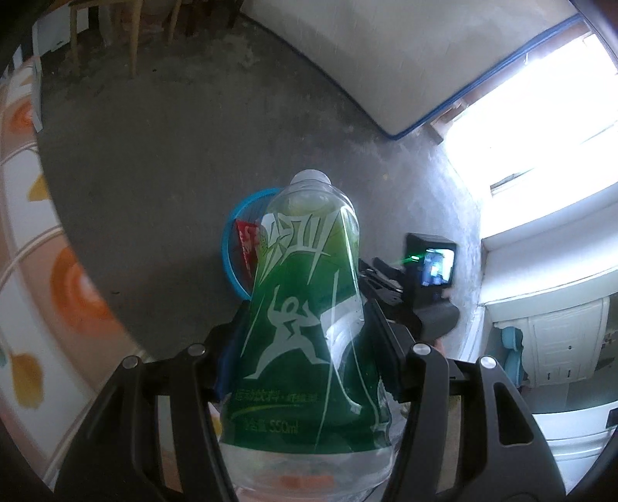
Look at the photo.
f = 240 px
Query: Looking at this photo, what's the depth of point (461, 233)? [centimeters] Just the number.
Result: 121.2
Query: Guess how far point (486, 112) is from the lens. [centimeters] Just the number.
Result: 141.1
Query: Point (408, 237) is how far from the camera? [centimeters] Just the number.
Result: 24.9
